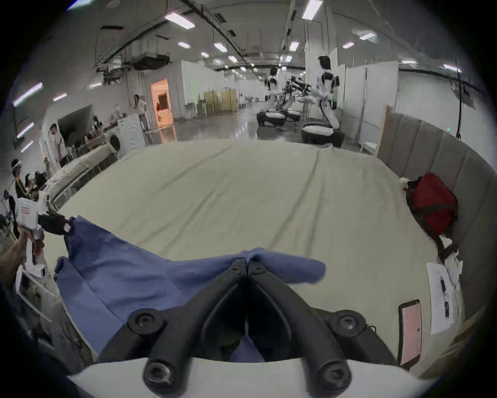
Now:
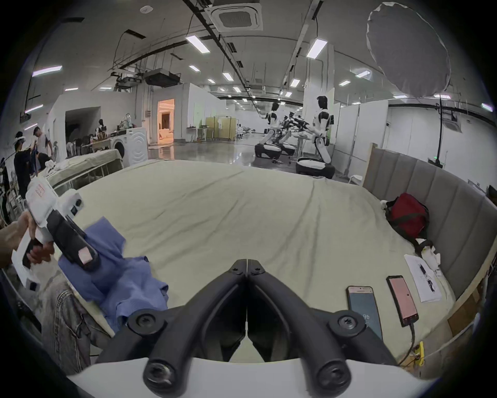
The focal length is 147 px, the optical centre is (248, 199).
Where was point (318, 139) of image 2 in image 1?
[323, 102]
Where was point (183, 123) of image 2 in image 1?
[180, 101]
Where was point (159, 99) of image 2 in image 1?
[151, 82]
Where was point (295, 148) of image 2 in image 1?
[300, 114]
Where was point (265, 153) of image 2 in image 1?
[268, 121]
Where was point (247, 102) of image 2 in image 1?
[247, 71]
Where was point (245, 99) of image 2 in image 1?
[243, 68]
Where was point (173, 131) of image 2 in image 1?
[171, 111]
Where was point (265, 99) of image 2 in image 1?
[264, 66]
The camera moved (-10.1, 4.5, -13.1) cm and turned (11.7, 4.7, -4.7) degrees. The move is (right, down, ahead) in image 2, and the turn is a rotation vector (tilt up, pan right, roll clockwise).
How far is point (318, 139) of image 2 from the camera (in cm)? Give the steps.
Match in image 1: (323, 102)
Lens distortion: too large to triangulate
Estimated depth ≈ 224.8 cm
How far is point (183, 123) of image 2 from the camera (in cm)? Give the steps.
Match in image 1: (180, 101)
Lens distortion: too large to triangulate
Estimated depth ≈ 606.9 cm
